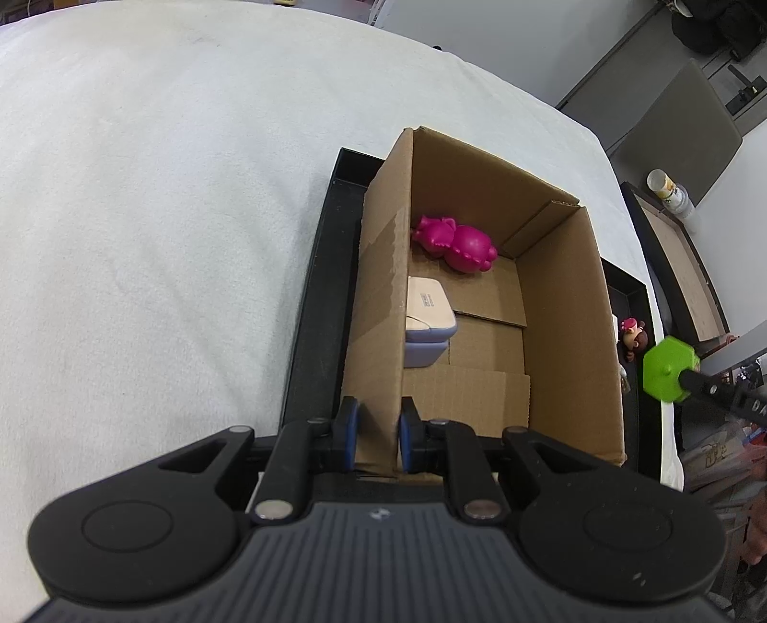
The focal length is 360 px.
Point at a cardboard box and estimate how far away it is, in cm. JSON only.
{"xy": [531, 355], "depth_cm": 27.1}
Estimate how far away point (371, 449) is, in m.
0.14
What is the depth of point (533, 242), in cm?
28.5
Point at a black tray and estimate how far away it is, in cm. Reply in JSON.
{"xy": [312, 394], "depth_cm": 21.8}
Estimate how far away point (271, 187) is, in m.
0.26
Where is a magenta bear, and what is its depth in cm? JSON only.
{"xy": [467, 249], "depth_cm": 25.3}
